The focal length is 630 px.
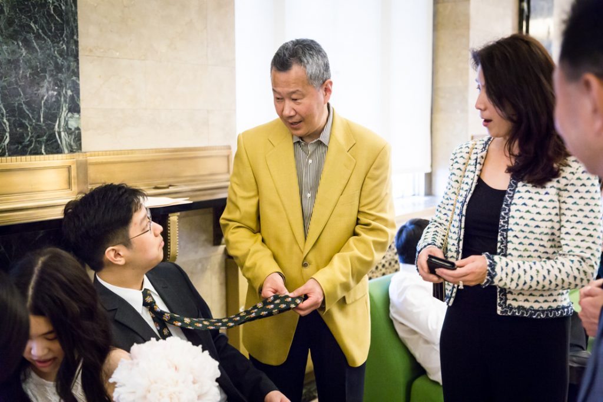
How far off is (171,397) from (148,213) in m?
0.79

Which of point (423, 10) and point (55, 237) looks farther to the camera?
point (423, 10)

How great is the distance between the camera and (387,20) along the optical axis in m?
4.68

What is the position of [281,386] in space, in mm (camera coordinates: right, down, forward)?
(-74, 671, 2283)

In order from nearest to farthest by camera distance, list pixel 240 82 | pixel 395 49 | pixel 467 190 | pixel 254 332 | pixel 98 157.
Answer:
pixel 467 190, pixel 254 332, pixel 98 157, pixel 240 82, pixel 395 49

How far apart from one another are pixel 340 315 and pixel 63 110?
4.69 ft

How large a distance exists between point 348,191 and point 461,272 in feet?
1.95

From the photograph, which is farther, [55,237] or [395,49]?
[395,49]

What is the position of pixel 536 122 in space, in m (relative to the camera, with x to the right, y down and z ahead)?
(0.66, -0.22, 1.77)

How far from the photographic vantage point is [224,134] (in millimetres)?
3342

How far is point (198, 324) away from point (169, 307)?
137 mm

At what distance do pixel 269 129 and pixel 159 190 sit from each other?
31.6 inches

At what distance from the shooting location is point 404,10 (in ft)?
15.6

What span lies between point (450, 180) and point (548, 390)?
0.68 metres

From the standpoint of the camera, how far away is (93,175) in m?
2.70

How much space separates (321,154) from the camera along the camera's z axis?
2277 millimetres

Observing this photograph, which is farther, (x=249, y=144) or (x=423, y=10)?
(x=423, y=10)

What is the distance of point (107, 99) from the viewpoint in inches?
110

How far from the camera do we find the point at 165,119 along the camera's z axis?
10.0 feet

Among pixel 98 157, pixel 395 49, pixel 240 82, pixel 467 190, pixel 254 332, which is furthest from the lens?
pixel 395 49

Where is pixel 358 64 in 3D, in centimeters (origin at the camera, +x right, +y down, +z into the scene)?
(41, -97, 449)

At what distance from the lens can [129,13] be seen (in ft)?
9.34

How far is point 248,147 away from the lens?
7.57 ft
